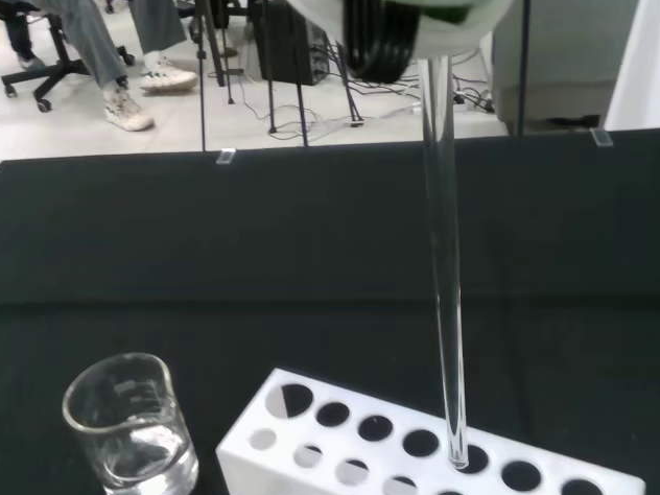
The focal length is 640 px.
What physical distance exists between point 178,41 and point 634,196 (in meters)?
3.064

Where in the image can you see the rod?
(444, 269)

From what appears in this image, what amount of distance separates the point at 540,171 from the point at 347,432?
1.676ft

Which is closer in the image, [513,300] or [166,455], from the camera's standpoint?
[166,455]

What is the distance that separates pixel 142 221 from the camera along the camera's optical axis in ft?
2.537

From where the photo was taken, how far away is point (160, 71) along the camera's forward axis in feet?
10.410

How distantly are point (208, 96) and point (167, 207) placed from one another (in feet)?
7.973

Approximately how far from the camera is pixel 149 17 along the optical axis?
3.203 m

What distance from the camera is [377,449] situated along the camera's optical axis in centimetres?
37.0

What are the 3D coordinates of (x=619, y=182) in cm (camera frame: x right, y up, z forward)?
(33.6, 7.6, 74.6)

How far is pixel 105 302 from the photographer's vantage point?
25.66 inches

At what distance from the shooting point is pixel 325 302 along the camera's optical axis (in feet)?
2.032

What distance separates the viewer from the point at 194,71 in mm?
3337

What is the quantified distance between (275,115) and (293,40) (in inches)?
13.06

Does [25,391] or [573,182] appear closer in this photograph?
[25,391]

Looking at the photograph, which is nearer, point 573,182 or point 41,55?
point 573,182

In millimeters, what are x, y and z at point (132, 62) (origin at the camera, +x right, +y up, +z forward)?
(-1103, 1036, 3592)

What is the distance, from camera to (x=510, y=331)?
56.5 cm

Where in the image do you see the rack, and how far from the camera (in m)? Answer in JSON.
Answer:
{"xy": [413, 447], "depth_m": 0.391}
